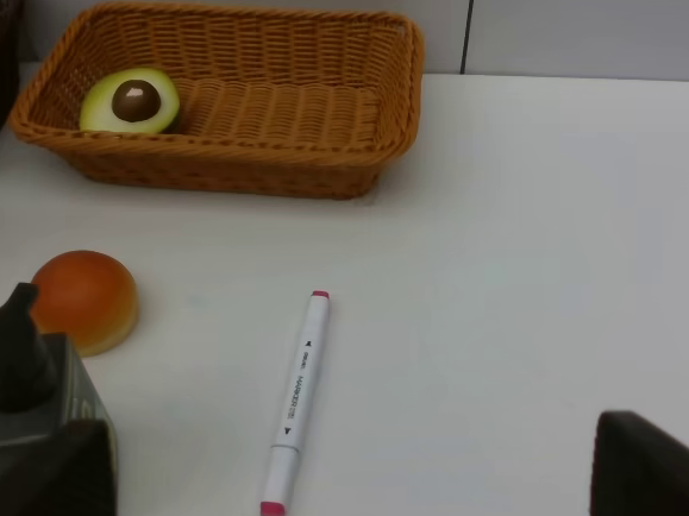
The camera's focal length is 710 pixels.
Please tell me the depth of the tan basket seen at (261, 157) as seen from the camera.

494 millimetres

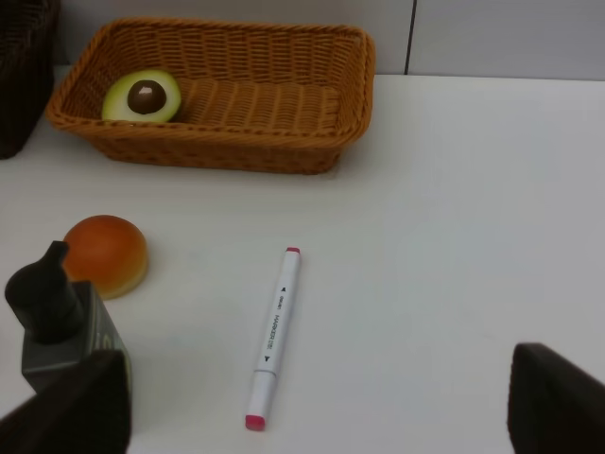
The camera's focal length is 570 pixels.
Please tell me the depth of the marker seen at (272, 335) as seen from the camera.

422 millimetres

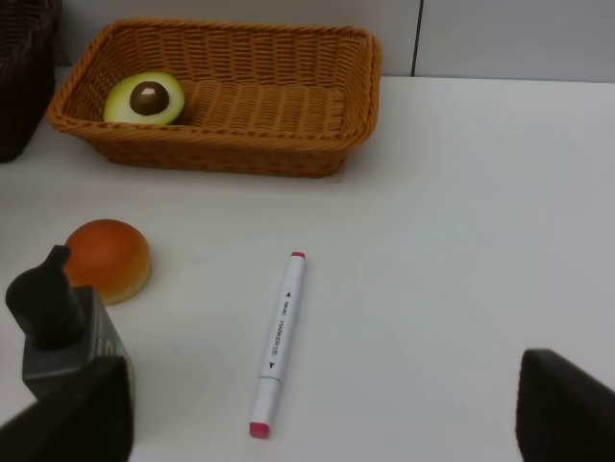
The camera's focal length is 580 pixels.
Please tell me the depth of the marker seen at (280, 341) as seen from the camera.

423 millimetres

